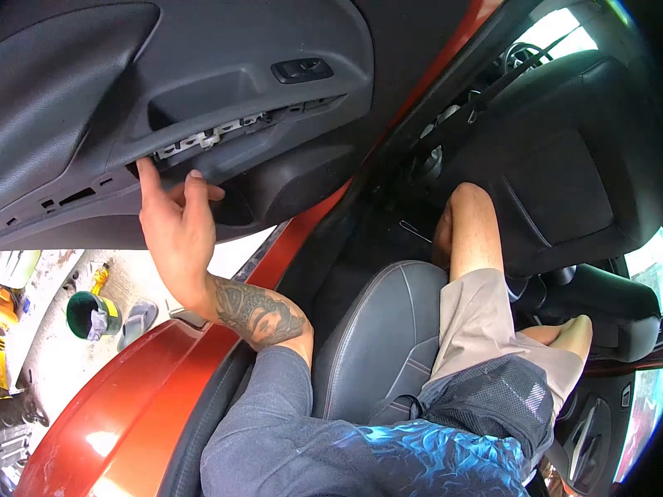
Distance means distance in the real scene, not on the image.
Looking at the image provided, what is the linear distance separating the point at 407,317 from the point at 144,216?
40.3 cm

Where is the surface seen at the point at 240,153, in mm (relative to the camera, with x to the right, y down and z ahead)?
(-97, -105, 252)

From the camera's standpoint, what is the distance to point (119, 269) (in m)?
0.755

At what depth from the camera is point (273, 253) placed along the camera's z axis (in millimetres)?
639

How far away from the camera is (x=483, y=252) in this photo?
412mm

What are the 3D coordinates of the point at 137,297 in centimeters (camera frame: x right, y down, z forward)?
(-75.4, 19.4, 77.1)

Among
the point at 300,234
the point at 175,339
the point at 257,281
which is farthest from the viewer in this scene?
the point at 300,234

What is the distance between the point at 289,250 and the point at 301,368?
1.274ft

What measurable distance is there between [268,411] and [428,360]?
32.0cm

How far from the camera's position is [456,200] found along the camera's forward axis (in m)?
0.489

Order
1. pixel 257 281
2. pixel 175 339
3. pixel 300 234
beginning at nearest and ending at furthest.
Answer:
pixel 175 339, pixel 257 281, pixel 300 234

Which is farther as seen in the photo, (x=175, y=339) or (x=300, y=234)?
(x=300, y=234)

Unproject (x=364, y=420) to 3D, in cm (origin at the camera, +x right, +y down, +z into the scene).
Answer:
(6.0, 27.3, 33.5)

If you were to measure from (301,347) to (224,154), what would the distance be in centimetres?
27.1

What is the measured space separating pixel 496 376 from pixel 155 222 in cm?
47.4

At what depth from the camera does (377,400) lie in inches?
14.14

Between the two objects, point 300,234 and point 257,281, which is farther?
point 300,234

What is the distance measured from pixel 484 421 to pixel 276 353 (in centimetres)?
31.3

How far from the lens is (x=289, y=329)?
326 mm

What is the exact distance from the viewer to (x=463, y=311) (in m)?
0.392

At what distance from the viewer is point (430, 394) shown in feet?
1.202

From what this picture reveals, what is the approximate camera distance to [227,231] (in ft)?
1.512
